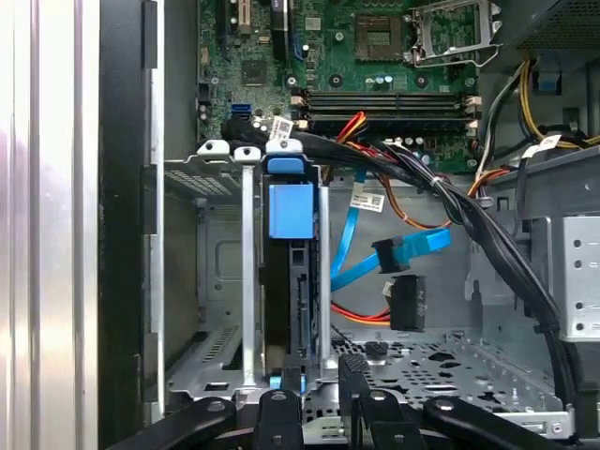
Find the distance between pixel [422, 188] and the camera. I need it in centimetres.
around 26.9 cm
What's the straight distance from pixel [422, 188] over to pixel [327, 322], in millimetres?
around 134 mm
